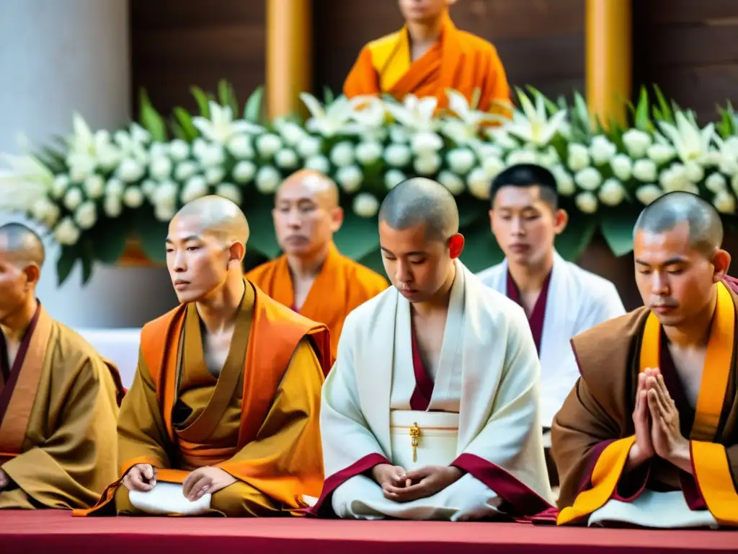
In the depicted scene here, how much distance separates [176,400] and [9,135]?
5560mm

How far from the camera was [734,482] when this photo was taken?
7039mm

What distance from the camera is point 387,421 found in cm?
804

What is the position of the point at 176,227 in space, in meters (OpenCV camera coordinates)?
(-0.62, -0.16, 8.58)

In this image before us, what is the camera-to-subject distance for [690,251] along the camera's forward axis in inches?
283

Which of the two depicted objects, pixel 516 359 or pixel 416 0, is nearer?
pixel 516 359

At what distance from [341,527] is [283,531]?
0.24 metres

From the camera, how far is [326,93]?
13977 mm

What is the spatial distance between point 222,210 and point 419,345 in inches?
36.1

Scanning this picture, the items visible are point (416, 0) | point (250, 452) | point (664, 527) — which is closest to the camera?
point (664, 527)

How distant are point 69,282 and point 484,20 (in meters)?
2.63

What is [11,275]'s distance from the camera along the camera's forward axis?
31.1 ft

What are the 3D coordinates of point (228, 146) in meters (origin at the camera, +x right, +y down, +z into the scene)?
(-0.60, -0.56, 11.46)

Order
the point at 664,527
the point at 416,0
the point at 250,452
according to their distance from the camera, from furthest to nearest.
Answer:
the point at 416,0, the point at 250,452, the point at 664,527

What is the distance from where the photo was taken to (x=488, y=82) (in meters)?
12.8

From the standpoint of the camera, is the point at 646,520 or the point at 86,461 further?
the point at 86,461

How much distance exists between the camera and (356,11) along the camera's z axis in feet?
49.1

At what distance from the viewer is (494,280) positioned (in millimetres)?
10391

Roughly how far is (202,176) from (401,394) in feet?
11.7

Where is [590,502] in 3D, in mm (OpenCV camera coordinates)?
(603, 613, 7270)

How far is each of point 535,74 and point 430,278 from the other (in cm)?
628

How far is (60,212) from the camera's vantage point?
476 inches

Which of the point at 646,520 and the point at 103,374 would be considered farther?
the point at 103,374
